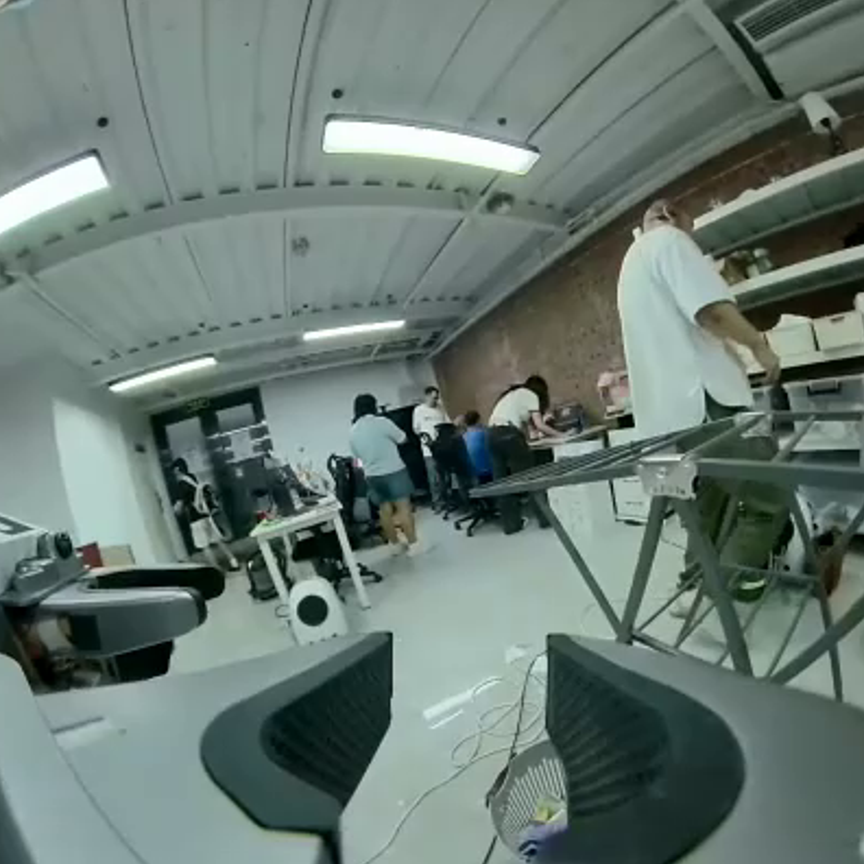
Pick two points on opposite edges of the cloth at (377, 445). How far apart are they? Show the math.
Physical span ≈ 56.1 cm
Opposite edges: (377, 415), (377, 476)
Apparent span = 476 - 415 = 61 px
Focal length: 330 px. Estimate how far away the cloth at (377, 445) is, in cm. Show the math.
Depth = focal length × physical span / apparent span = 330 × 56.1 / 61 = 303.5 cm
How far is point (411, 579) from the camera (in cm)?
252.8
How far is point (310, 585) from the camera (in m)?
1.747
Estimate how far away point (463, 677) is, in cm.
129.0
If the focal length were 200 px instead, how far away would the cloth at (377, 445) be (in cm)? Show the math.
Depth = focal length × physical span / apparent span = 200 × 56.1 / 61 = 183.9 cm
